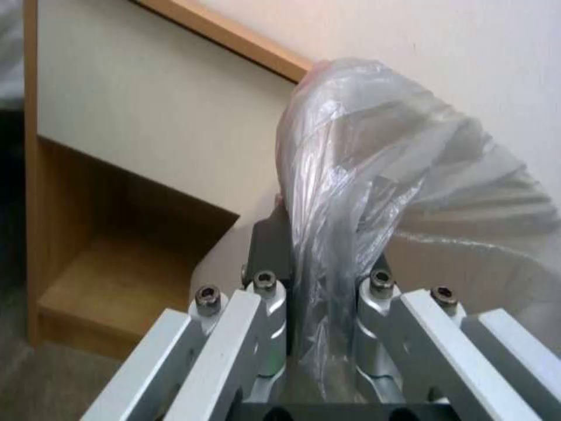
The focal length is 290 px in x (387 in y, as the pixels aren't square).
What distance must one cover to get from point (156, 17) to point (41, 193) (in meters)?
0.24

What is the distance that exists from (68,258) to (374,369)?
562 mm

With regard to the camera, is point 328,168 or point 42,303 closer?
point 328,168

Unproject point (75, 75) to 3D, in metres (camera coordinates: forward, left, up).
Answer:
(0.320, 0.232, 0.116)

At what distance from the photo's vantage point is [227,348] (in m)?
0.07

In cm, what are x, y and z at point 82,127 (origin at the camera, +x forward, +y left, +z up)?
(34.1, 23.9, 7.6)

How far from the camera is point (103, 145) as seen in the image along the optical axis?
349 millimetres

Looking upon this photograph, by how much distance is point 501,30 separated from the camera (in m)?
0.64

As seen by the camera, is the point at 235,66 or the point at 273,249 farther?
the point at 235,66

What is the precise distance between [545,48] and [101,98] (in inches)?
35.07

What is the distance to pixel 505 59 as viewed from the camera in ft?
2.16

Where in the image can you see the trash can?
[222, 258]

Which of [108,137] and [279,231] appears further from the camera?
[108,137]

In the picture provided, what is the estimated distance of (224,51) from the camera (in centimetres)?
31.4

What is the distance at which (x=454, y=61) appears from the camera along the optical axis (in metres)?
0.65

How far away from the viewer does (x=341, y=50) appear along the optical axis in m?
0.64

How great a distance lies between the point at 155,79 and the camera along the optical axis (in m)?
0.32

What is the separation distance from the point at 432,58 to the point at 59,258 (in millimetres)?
799
